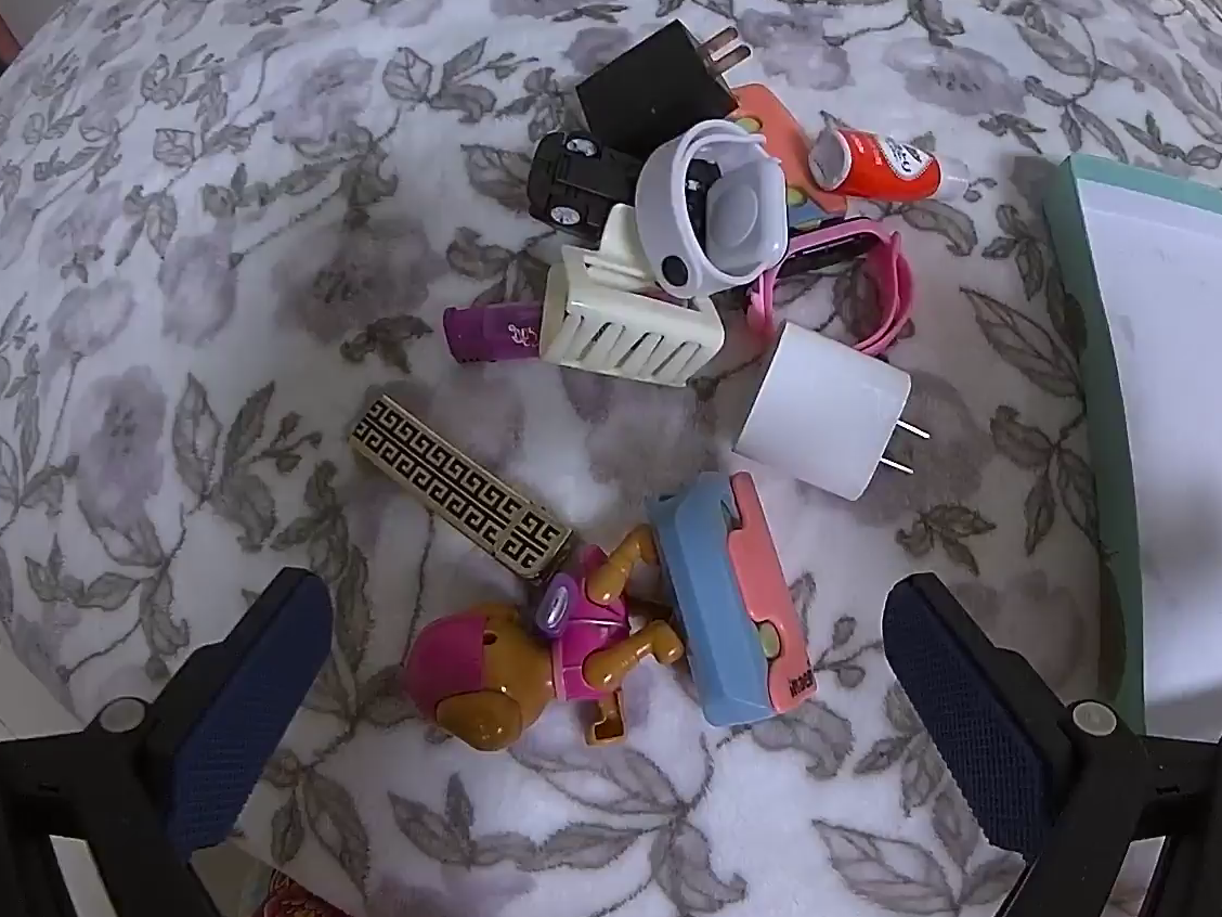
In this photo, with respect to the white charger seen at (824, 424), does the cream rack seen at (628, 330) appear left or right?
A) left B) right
A
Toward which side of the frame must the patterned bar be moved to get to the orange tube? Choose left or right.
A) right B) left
A
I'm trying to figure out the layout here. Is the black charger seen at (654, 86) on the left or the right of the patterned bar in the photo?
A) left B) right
B
